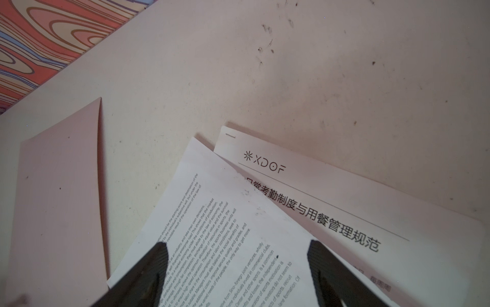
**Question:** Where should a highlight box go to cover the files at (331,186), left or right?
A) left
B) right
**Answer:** B)

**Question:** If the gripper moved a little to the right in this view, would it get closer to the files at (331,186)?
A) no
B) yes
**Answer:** B)

